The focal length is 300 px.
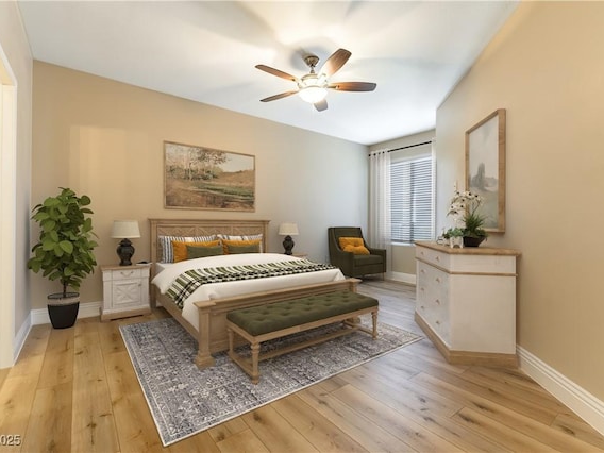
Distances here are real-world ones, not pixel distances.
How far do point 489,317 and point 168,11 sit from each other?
3797mm

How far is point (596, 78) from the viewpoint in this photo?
183 centimetres

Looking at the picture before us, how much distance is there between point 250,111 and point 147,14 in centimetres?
238

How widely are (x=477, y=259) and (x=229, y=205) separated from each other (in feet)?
12.0

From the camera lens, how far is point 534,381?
226cm

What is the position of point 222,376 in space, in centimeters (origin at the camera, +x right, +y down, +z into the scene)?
(-61, 116, 230)

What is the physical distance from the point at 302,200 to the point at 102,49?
373 cm

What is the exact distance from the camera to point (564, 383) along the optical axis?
2009mm

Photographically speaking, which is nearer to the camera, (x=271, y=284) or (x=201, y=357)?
(x=201, y=357)

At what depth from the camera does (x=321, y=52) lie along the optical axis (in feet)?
10.3

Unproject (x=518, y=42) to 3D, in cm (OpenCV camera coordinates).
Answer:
(184, -157, 255)

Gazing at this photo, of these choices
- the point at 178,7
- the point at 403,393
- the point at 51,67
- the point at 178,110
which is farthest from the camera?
the point at 178,110

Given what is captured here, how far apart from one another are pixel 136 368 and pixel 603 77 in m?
3.78

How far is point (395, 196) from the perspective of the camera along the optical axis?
21.2ft

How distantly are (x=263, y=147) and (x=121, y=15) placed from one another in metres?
2.86

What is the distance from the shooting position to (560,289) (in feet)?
6.86

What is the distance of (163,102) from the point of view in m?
4.28

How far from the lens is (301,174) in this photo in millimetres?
5882

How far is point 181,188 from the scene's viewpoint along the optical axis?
14.7 feet

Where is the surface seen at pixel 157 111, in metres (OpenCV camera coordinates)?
(-2.05, -1.64, 4.23)

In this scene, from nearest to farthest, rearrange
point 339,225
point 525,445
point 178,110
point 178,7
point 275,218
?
point 525,445 → point 178,7 → point 178,110 → point 275,218 → point 339,225

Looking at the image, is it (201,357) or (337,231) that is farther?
(337,231)

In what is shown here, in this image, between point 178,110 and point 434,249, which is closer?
point 434,249
